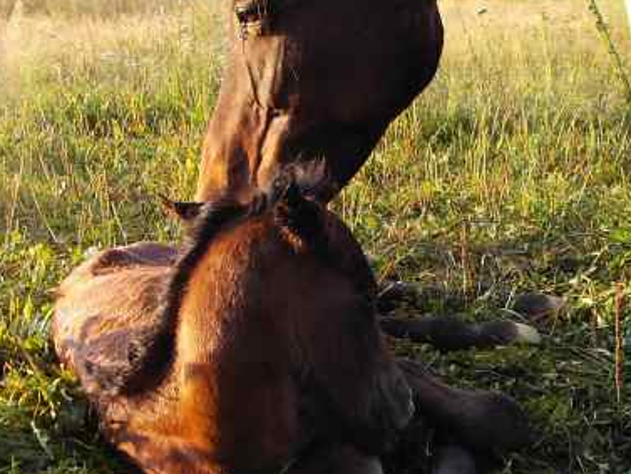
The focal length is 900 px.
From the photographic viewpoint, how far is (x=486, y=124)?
5.74 m

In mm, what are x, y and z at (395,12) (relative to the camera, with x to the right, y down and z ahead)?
(243, -679, 2687)

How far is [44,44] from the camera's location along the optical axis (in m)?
8.72

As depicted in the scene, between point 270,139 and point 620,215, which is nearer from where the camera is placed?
point 270,139

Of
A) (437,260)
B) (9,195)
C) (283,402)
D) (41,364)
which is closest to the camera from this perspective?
(283,402)

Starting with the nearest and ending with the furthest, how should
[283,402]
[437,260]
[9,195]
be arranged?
[283,402], [437,260], [9,195]

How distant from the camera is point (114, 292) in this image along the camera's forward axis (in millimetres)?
2492

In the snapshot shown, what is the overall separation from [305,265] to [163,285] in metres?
0.40

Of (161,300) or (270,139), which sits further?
(270,139)

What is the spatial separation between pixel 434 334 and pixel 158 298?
1.05m

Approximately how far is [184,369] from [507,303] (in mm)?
1547

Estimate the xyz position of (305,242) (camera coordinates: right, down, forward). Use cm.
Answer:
(-2, 1, 187)

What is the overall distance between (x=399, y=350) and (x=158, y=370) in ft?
3.26

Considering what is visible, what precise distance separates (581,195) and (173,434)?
8.78 feet

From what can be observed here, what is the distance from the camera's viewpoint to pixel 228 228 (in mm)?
1970

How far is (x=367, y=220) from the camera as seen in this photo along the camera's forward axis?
394cm

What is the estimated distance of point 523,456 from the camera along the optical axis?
86.7 inches

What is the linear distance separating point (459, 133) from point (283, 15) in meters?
3.10

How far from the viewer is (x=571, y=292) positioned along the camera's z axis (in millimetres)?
3168

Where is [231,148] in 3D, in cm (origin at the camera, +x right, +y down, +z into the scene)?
(-26, -27, 273)

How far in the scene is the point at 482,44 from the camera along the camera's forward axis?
26.0 feet

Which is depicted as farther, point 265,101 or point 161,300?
point 265,101

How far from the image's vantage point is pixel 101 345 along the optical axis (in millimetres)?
2272
